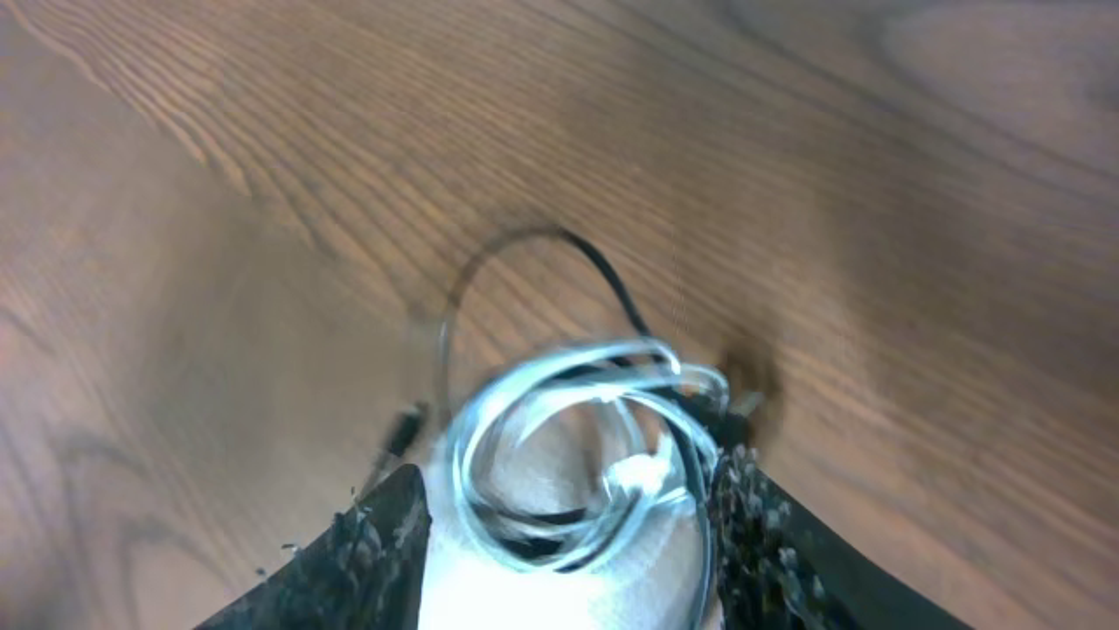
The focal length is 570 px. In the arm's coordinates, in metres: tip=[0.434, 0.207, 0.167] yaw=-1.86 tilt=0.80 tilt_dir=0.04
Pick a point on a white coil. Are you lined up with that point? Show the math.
White coil: pixel (577, 445)
Spot straight below the gripper: (678, 509)
Offset right in the picture ~ -0.045 m
Offset up in the picture ~ 0.029 m
Picture right, in the arm's axes = (cos(yaw), sin(yaw)) = (cos(-1.86), sin(-1.86)) = (-0.285, -0.958)
Picture up, in the arm's axes = (-sin(yaw), cos(yaw)) = (0.958, -0.285)
Move = offset right * picture right + offset up * picture up = -0.045 * (-0.285, -0.958) + 0.029 * (0.958, -0.285) = (0.041, 0.035) m
Target = tip + move = (0.434, 0.207) + (0.041, 0.035) = (0.475, 0.242) m
Distance to move = sqrt(0.041**2 + 0.035**2) = 0.054 m
Lined up (within 0.02 m)? 0.054 >= 0.02, so no
